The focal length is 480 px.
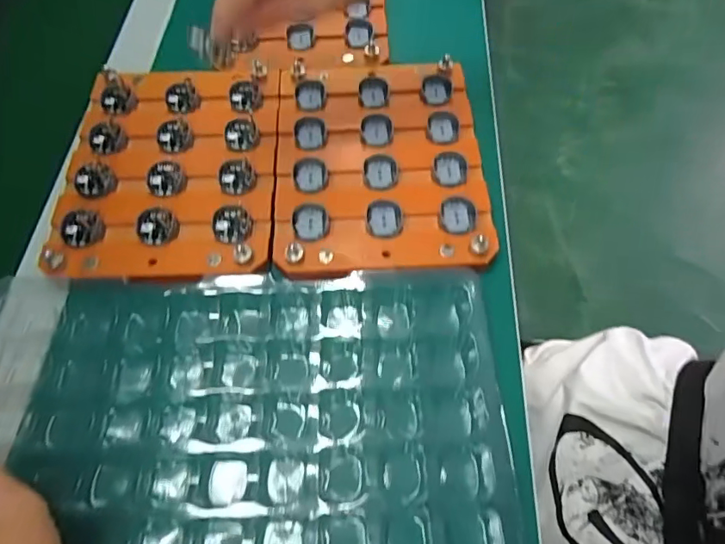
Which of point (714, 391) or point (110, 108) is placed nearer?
point (714, 391)

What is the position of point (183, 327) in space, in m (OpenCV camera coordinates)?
(-0.114, 0.036, 0.308)

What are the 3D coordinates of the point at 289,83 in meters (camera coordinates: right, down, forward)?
(-0.059, -0.155, 0.394)

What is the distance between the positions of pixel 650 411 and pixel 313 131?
1.100ft

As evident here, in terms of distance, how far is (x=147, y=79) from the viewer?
39.6 centimetres

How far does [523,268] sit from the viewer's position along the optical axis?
117.3 cm

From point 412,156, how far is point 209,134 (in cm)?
15.5

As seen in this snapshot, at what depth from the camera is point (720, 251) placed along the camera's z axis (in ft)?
3.608

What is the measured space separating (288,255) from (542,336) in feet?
3.032

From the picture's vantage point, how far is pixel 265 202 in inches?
13.33

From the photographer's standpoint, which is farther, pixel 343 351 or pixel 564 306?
pixel 564 306

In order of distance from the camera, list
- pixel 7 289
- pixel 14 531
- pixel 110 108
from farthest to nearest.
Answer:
pixel 110 108, pixel 7 289, pixel 14 531

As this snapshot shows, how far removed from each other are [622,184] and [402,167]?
1.064 metres

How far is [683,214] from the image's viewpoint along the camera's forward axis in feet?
3.777

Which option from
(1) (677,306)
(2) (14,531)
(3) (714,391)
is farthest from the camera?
(1) (677,306)

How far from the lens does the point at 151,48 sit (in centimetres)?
50.7

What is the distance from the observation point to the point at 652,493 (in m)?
0.342

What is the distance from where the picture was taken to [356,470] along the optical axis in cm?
26.6

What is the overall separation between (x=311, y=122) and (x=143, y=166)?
127mm

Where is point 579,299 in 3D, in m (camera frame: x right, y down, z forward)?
(0.512, 0.066, 1.140)

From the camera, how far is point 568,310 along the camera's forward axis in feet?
3.709

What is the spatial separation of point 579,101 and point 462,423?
125.1cm

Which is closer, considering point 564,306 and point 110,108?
point 110,108
